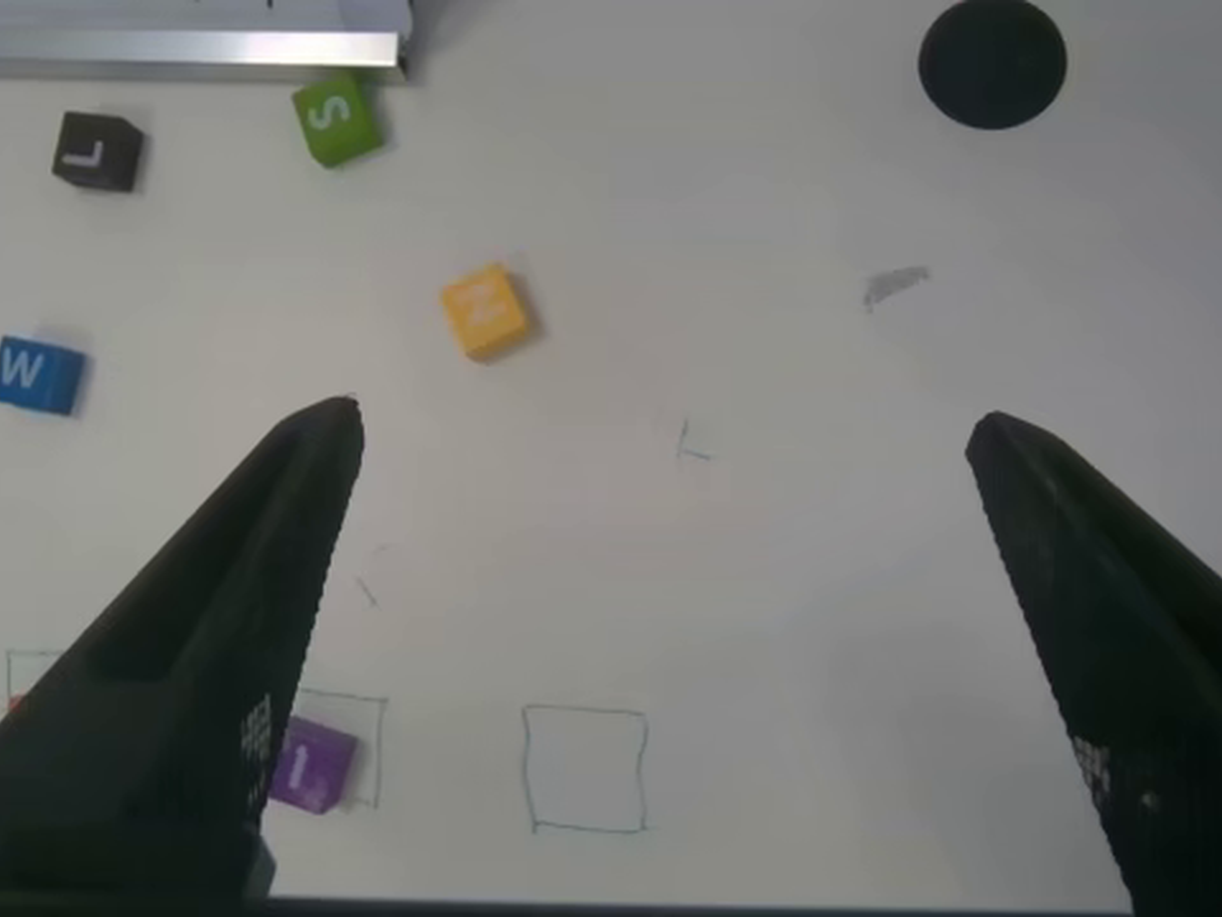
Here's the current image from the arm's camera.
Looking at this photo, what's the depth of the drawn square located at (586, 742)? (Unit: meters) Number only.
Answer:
0.333
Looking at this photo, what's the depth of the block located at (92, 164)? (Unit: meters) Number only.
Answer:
0.362
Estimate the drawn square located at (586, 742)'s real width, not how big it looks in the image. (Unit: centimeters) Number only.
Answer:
4.7
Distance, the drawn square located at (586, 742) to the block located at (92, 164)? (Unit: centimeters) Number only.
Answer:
33.0
